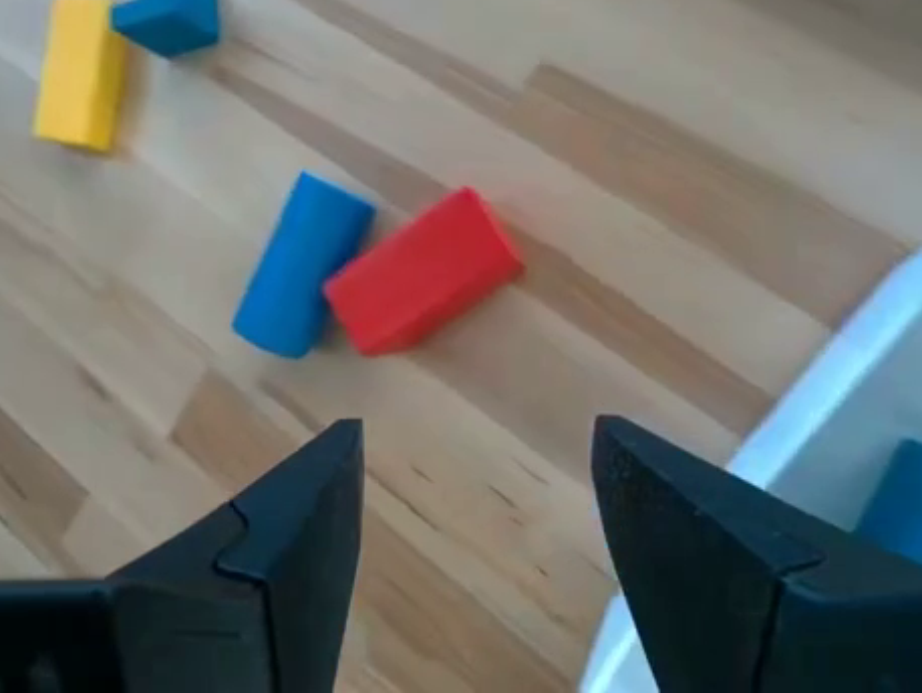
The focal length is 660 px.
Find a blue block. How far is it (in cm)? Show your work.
Location: (327, 216)
Opposite edges: (267, 348), (338, 188)
Apparent size = √((338 - 267)² + (348 - 188)²) = 175 px
Physical size ≈ 6.2 cm
Distance from the camera = focal length × physical size / apparent size = 660 × 6.2 / 175 = 23.4 cm
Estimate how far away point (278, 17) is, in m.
0.261
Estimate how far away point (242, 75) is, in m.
0.266
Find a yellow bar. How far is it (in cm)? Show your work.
Location: (81, 81)
Opposite edges: (43, 64), (122, 76)
Apparent size = √((122 - 43)² + (76 - 64)²) = 80 px
Physical size ≈ 3.4 cm
Distance from the camera = focal length × physical size / apparent size = 660 × 3.4 / 80 = 28.1 cm
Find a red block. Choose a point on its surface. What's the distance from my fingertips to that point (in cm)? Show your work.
Where the fingertips would meet: pixel (487, 444), depth ≈ 10.9 cm
Red block: pixel (431, 270), depth ≈ 21.3 cm
Forward = object depth - fingertip depth = 21.3 - 10.9 = 10.4 cm
Right of the fingertips ≈ -0.8 cm
Down from the fingertips ≈ -3.9 cm
Straight-line distance = √(forward² + right² + down²) = √(10.4² + (-0.8)² + (-3.9)²) = 11.1 cm
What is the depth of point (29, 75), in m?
0.298
